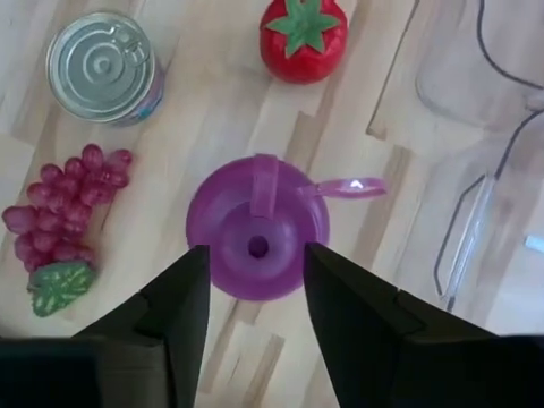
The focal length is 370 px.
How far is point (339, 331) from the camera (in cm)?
8.1
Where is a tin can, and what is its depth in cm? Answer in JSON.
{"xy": [103, 67], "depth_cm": 28.1}
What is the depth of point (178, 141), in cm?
31.6
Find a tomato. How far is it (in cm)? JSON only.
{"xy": [303, 35], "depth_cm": 24.9}
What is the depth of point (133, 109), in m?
0.28
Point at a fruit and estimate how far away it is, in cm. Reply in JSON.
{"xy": [18, 215], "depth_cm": 27.1}
